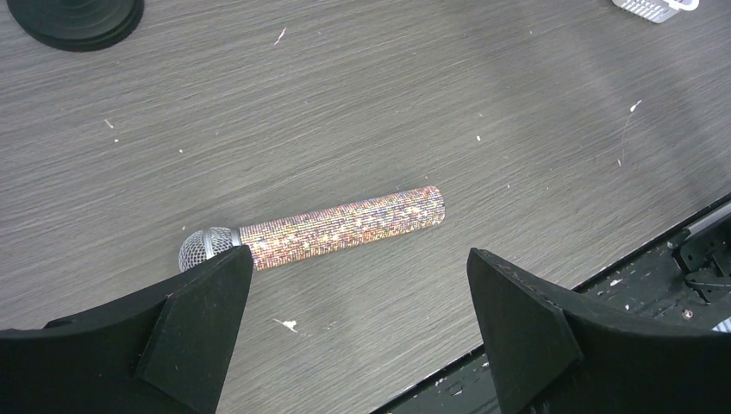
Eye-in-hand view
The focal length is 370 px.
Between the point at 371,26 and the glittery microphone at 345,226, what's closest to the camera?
the glittery microphone at 345,226
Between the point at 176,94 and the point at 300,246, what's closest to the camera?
the point at 300,246
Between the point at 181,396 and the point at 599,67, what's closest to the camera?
the point at 181,396
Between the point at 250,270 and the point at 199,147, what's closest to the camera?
the point at 250,270
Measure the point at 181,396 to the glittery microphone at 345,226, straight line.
22.9 centimetres
